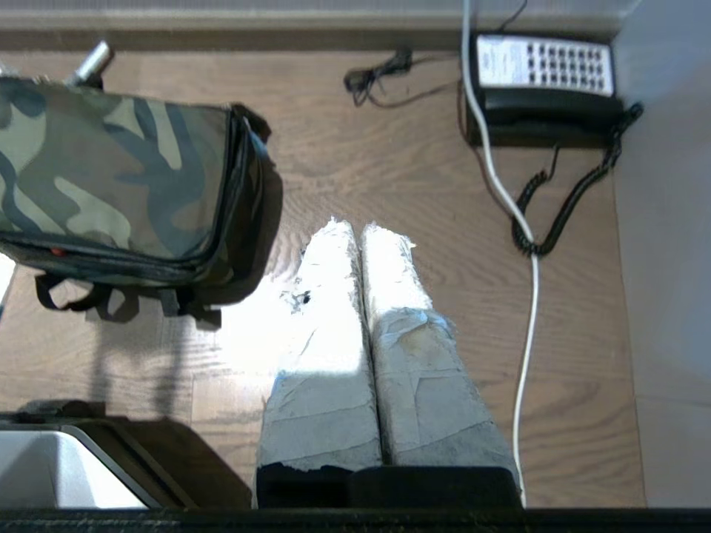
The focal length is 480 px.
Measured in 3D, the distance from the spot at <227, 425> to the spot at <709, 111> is 694 millimeters.
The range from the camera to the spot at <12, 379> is 631 millimeters.
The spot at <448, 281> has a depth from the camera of 702 millimeters.
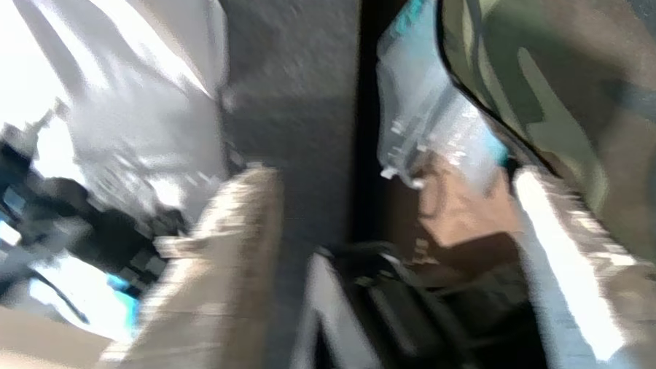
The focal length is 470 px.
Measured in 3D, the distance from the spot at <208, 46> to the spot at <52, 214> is 294 millimeters.
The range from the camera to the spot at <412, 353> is 388 millimeters.
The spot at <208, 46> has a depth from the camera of 663 millimeters.
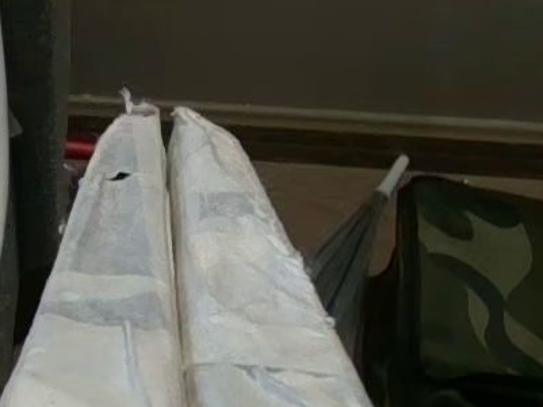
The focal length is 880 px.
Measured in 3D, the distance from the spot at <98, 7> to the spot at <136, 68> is 93 millimeters.
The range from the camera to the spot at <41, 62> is 542 millimeters.
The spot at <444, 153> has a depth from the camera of 1054 millimeters.
